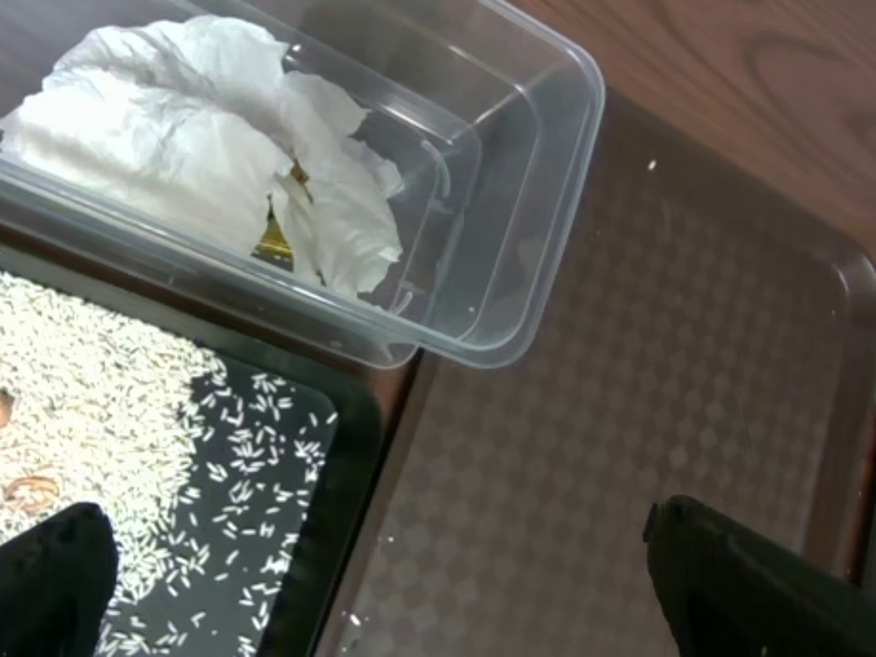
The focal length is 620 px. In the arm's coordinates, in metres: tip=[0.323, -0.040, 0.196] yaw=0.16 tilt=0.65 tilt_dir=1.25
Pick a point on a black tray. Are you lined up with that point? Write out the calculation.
Black tray: at (327, 396)
Going straight down, the gripper lands at: (229, 431)
Gap right in the image: about 0.045 m
Gap up in the image: about 0.016 m
Image right, in the arm's axes = (cos(yaw), sin(yaw)) = (cos(0.16), sin(0.16)) = (0.987, 0.159)
Image up, in the arm's axes = (-sin(yaw), cos(yaw)) = (-0.159, 0.987)
Move = gap right * image right + gap up * image up = 0.045 * (0.987, 0.159) + 0.016 * (-0.159, 0.987) = (0.042, 0.023) m
Target = tip + move = (0.323, -0.040) + (0.042, 0.023) = (0.365, -0.017) m
Length of the move = sqrt(0.042^2 + 0.023^2) = 0.048 m
Lined up (within 0.02 m)? 0.048 >= 0.02, so no
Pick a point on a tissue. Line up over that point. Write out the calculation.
Tissue: at (170, 121)
Going straight down, the gripper lands at: (229, 431)
Gap right in the image: about -0.032 m
Gap up in the image: about 0.115 m
Image right, in the arm's axes = (cos(yaw), sin(yaw)) = (cos(0.16), sin(0.16)) = (0.987, 0.159)
Image up, in the arm's axes = (-sin(yaw), cos(yaw)) = (-0.159, 0.987)
Move = gap right * image right + gap up * image up = -0.032 * (0.987, 0.159) + 0.115 * (-0.159, 0.987) = (-0.050, 0.108) m
Target = tip + move = (0.323, -0.040) + (-0.050, 0.108) = (0.273, 0.068) m
Length of the move = sqrt((-0.050)^2 + 0.108^2) = 0.119 m
Lined up before the move (within 0.02 m)? 0.119 >= 0.02, so no
